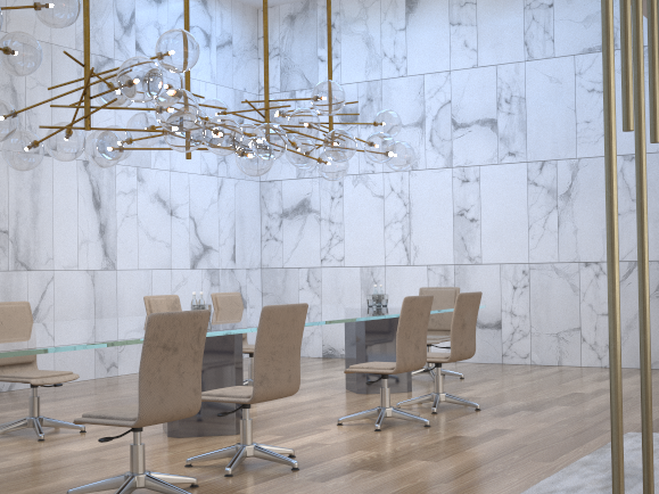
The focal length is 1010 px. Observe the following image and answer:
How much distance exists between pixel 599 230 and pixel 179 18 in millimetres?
5926

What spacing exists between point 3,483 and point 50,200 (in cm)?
569

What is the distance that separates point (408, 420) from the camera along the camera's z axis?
7.98 meters

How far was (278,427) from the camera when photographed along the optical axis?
7.73 meters

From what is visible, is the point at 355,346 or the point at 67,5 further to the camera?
the point at 355,346

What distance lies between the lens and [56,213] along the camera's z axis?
11.1m

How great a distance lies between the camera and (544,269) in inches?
486

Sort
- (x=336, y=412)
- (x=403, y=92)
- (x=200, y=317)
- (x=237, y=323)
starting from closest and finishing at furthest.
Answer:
(x=200, y=317)
(x=237, y=323)
(x=336, y=412)
(x=403, y=92)

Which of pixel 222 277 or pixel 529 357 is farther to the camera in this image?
pixel 222 277

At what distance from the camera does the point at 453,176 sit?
42.6 feet

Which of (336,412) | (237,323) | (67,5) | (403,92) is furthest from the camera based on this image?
(403,92)

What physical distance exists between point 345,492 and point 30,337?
6.62 ft

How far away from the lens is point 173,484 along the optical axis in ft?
18.7

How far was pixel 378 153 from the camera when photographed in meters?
8.83

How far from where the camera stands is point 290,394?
20.5 ft

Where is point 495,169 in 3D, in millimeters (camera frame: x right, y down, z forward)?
(2086, -979, 12683)

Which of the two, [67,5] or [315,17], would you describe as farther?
[315,17]

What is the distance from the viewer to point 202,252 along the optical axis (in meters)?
13.3

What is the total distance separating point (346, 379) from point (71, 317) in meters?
3.30

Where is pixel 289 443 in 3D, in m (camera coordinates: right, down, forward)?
(-0.28, 1.36, 7.00)

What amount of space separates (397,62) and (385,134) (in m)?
4.79

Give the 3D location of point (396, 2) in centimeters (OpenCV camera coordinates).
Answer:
(89, -325, 1343)

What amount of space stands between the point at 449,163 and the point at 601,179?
6.53 feet
